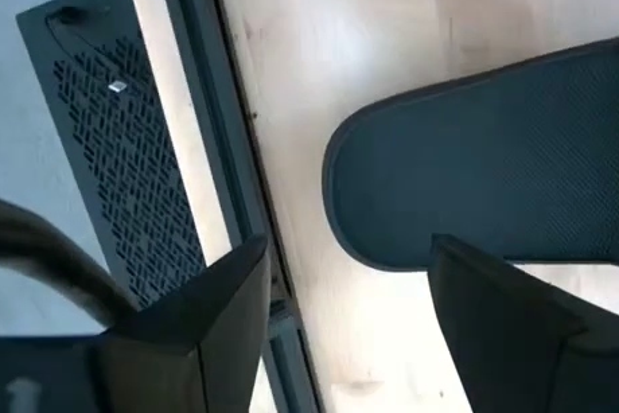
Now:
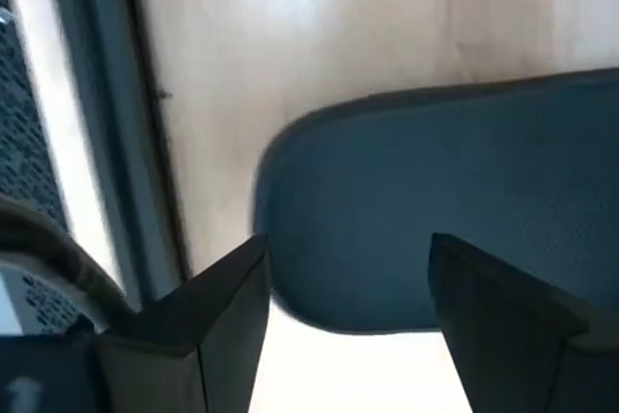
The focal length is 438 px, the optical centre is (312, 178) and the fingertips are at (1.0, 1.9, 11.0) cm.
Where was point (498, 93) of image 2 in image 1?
[489, 77]
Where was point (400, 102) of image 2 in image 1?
[417, 94]
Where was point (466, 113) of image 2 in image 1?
[471, 97]
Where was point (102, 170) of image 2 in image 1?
[217, 170]
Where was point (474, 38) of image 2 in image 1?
[474, 43]
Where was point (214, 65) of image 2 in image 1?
[289, 91]
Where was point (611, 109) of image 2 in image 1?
[585, 75]
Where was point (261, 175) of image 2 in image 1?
[326, 164]
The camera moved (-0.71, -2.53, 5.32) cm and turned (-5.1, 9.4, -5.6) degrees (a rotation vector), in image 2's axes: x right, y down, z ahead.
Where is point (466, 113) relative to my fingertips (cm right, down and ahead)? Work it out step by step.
Match in image 1: (471, 97)
Lens distortion: small
With the camera's turn undone = (471, 97) rotated by (5.1, -9.4, 5.6) degrees = (404, 73)
Parallax in x = 404 - 466 = -62 px
Pixels from centre = 404 - 312 = 92 px
Depth = (focal length * move right - pixels from centre * move ahead) / parallax = (438 * (-0.71) - 92 * 5.32) / (-62) = (-310.98 - 489.44) / (-62) = -800.42 / (-62) = 12.9 cm
Right of the camera = (x - centre x) * depth / focal length = (466 - 312) * 12.9 / 438 = 4.5 cm
Down from the camera = (y - centre y) * depth / focal length = (113 - 178) * 12.9 / 438 = -1.9 cm
From the fingertips = (right, down, depth) - fingertips = (4.5, -1.9, 12.9) - (1.0, 1.9, 11.0) = (3.5, -3.8, 1.9) cm
Between the fingers? no
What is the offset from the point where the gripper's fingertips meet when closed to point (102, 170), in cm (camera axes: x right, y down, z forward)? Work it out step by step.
Match in image 1: (217, 170)
Lens distortion: small
With the camera's turn undone = (217, 170) rotated by (5.1, -9.4, 5.6) degrees = (141, 116)
Parallax in y = 116 - 170 = -54 px
Pixels from centre = 116 - 178 = -62 px
Depth = (focal length * move down - pixels from centre * move ahead) / parallax = (438 * (-2.53) - (-62) * 5.32) / (-54) = (-1108.14 - (-329.84)) / (-54) = -778.3 / (-54) = 14.4 cm
Right of the camera = (x - centre x) * depth / focal length = (102 - 312) * 14.4 / 438 = -6.9 cm
Down from the camera = (y - centre y) * depth / focal length = (170 - 178) * 14.4 / 438 = -0.3 cm
From the fingertips = (right, down, depth) - fingertips = (-6.9, -0.3, 14.4) - (1.0, 1.9, 11.0) = (-7.9, -2.2, 3.4) cm
Between the fingers? no
